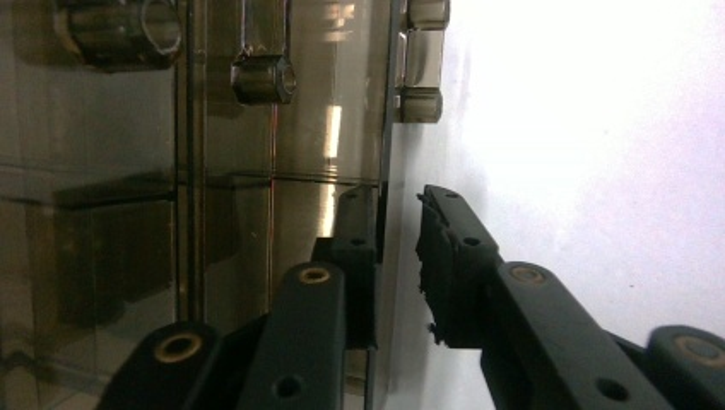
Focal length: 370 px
Query: I'm trying to figure out if the spot at pixel 479,298 or the spot at pixel 565,115 is closer to the camera. Which?
Result: the spot at pixel 479,298
Query: depth from camera for the spot at pixel 609,106
[cm] A rough figure will do.
Result: 11 centimeters
Query: Work out how far the spot at pixel 578,159 is from the camera's viewpoint. [cm] A rough figure will do.
Result: 11 centimeters
